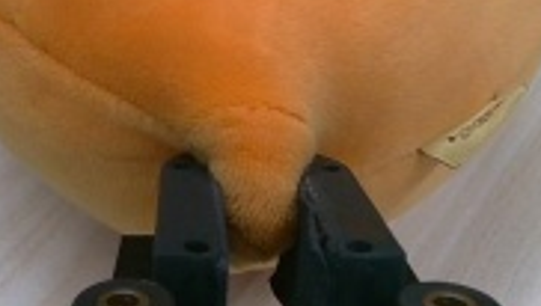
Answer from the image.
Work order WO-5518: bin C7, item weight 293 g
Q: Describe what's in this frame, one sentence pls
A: A soft orange plush object with a small tan tag sits on a light surface, with part of it pinched between two black gripper fingers.
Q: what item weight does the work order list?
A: The work order lists an item weight of 293 g.
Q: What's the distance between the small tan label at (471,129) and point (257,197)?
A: ~2 in
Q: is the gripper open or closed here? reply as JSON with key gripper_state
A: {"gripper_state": "closed on an object"}
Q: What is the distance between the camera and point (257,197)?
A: ~4 in
